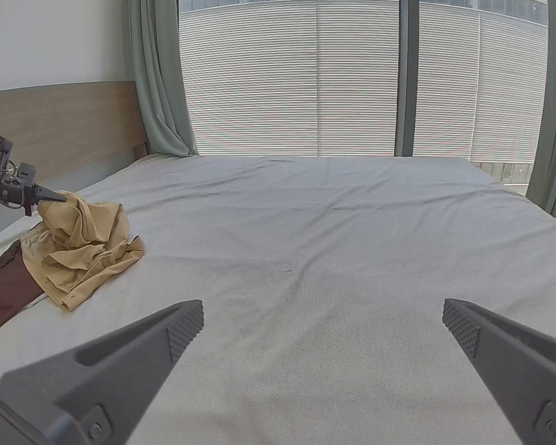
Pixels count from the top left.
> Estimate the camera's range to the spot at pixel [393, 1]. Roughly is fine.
approx. 40 in
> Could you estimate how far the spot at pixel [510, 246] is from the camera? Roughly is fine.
approx. 20 in
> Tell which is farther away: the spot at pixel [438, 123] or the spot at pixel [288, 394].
the spot at pixel [438, 123]
